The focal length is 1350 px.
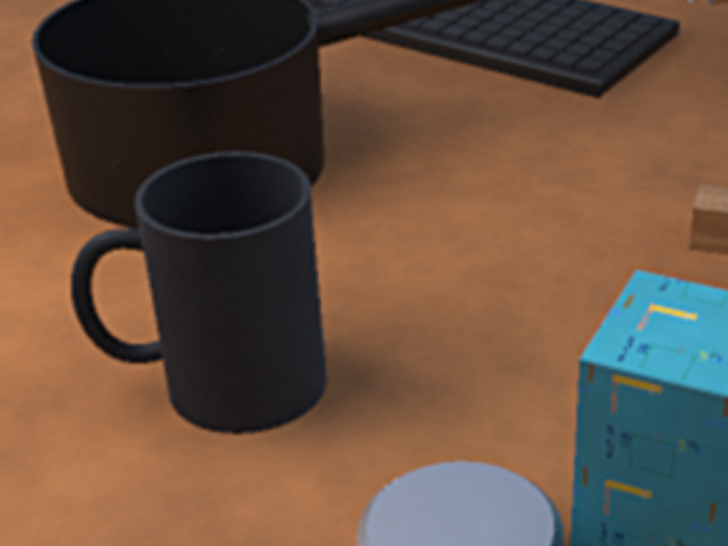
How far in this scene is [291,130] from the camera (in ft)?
2.698

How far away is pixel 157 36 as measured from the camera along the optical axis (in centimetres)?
92.6

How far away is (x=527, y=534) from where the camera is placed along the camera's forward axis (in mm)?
540

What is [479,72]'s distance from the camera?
995 mm

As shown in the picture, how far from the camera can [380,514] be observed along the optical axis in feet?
1.821

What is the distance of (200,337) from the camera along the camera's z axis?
631mm
